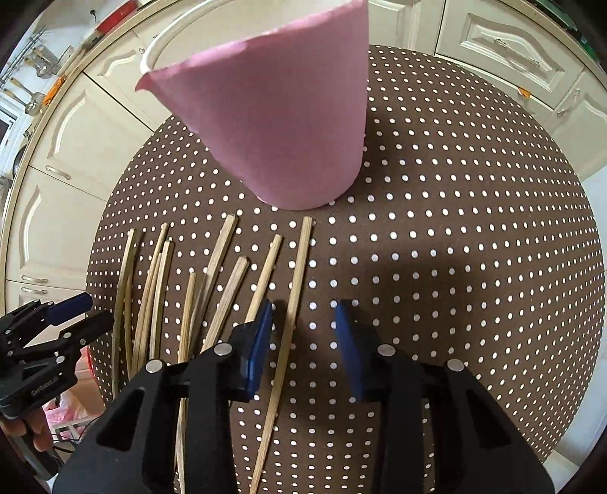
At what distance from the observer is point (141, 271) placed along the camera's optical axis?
0.159m

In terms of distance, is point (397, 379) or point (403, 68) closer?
point (397, 379)

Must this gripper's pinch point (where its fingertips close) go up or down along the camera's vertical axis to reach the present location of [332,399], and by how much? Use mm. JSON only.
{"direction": "down", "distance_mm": 57}

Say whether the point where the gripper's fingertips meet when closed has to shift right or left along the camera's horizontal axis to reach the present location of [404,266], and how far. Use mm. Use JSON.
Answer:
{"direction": "right", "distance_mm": 61}

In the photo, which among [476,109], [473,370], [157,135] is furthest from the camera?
[157,135]

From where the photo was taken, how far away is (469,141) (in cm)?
13.9

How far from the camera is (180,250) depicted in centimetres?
15.4

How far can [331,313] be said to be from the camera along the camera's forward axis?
0.435 feet

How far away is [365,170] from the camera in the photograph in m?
0.146

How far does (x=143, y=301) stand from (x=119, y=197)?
0.376ft

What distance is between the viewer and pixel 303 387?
0.126m

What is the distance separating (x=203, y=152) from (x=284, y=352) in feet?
0.523

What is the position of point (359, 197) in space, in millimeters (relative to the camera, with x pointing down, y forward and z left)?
(-32, 143, -37)

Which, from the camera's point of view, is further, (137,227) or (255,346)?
(137,227)

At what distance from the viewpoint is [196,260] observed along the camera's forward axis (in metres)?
0.151

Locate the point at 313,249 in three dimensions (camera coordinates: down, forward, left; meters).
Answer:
(0.001, 0.141, -0.007)

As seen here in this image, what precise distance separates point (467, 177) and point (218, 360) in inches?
7.41

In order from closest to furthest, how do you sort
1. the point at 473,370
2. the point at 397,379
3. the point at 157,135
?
the point at 397,379 < the point at 473,370 < the point at 157,135

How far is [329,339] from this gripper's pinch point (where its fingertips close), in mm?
23

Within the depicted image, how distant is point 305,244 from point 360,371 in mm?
82

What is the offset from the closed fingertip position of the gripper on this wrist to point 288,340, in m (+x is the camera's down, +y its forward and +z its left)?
(0.018, 0.002, 0.009)

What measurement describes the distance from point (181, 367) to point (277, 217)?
4.10 inches

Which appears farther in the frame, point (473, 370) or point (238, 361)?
point (473, 370)

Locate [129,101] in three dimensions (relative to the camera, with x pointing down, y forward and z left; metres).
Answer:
(-0.656, 0.674, 0.769)

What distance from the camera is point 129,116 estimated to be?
0.745 meters

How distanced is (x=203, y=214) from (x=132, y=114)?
3.712ft

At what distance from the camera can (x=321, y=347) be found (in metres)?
0.130
